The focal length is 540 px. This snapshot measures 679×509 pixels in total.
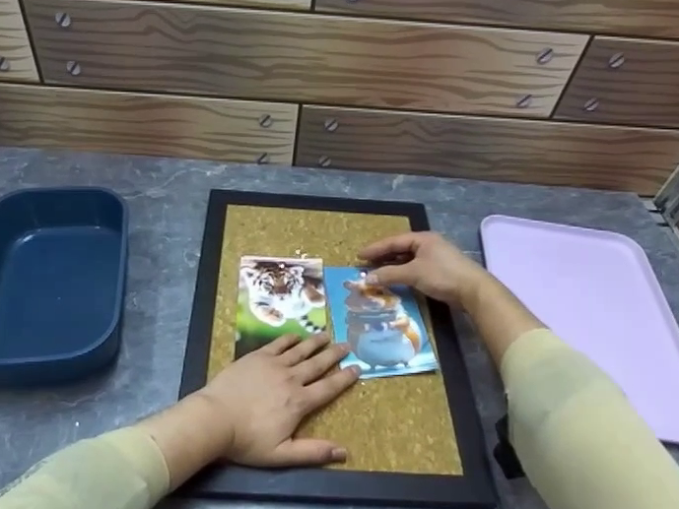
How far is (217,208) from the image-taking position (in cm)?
69.9

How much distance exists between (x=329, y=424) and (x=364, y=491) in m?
0.068

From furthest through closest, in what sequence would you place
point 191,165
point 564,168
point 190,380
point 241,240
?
point 564,168 > point 191,165 > point 241,240 > point 190,380

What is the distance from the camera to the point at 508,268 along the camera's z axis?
0.731 metres

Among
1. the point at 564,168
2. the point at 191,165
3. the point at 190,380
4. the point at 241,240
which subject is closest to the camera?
the point at 190,380

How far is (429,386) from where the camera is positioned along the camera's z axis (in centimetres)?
58.1

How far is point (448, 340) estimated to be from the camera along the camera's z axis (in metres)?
0.625

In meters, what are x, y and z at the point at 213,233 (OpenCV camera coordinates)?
(-0.162, -0.026, 0.671)

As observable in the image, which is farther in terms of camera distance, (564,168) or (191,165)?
(564,168)

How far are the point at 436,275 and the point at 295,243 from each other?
19.0 cm

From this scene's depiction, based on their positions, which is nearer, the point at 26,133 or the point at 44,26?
the point at 44,26

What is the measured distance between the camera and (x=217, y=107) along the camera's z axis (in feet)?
2.418

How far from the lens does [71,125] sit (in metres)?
0.733

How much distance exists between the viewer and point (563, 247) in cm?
75.7

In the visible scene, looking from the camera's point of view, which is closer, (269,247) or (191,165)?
(269,247)

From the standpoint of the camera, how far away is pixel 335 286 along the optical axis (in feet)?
2.146

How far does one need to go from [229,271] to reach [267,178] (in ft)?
0.656

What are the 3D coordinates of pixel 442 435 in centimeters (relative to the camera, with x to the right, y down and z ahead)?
(9.9, 17.8, 54.7)

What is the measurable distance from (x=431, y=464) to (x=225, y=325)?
0.251 m

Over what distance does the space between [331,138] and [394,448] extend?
1.472 feet

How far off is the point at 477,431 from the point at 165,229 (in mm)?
439

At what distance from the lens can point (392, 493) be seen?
51.0cm

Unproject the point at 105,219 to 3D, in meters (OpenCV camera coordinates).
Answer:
(-0.303, -0.045, 0.664)
